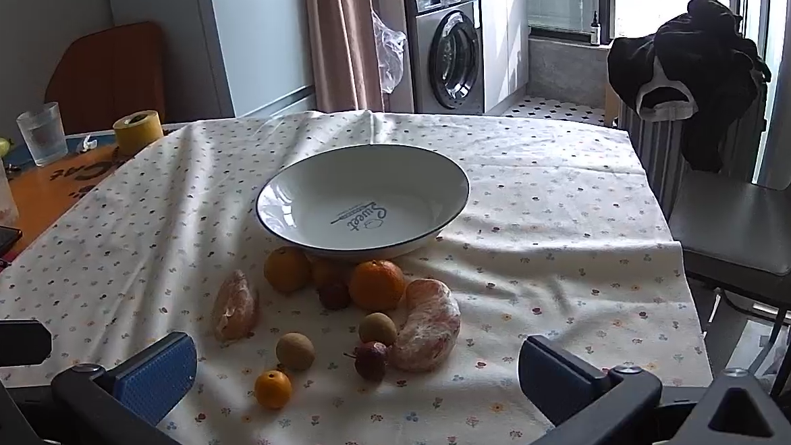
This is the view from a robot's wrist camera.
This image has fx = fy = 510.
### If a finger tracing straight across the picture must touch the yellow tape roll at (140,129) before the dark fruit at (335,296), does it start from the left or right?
left

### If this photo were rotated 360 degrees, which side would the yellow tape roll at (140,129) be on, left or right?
left

